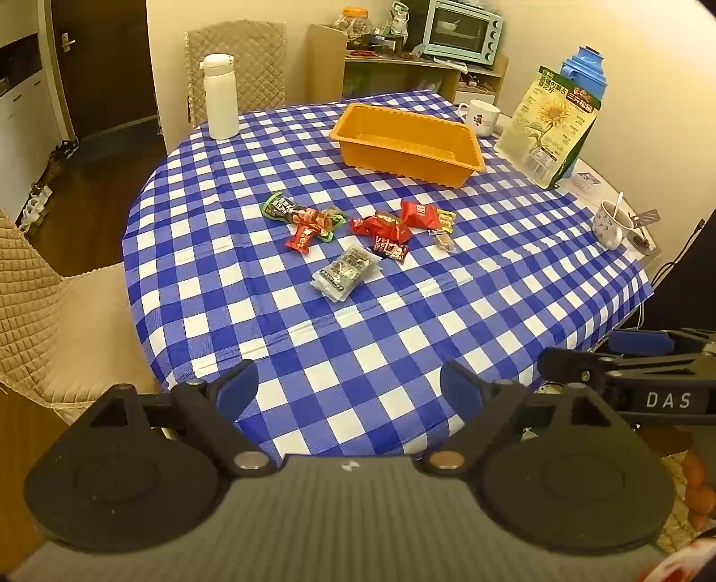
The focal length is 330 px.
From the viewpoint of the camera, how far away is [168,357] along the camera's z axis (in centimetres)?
32.3

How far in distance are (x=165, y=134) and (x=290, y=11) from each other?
83.1cm

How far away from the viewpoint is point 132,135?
2.20 meters

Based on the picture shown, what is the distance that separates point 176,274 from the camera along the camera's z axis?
0.39 m

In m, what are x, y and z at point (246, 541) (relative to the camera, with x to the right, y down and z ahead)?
(-0.016, 0.040, 0.038)

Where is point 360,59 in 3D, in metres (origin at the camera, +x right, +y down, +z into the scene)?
(0.044, -0.872, 1.090)

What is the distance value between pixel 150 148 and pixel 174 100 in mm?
1085

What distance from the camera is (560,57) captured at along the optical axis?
3.304 feet

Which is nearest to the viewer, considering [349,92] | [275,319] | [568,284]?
[275,319]

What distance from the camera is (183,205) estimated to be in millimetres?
479

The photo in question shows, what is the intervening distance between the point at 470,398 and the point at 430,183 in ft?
1.76

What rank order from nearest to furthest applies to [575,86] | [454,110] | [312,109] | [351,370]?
1. [351,370]
2. [575,86]
3. [312,109]
4. [454,110]

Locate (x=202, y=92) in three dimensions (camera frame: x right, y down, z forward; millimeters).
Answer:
(-610, -793, 1122)

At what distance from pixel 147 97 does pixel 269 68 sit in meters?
1.90

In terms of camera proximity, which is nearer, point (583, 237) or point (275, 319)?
point (275, 319)

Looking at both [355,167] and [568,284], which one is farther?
[355,167]

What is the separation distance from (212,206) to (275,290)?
19.0 centimetres

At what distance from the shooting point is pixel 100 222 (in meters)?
1.51

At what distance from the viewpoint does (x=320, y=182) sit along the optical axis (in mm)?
542

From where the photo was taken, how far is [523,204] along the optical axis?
0.58 metres

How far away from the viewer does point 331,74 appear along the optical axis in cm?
118.9

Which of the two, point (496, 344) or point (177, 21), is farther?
point (177, 21)

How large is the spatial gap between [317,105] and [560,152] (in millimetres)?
610
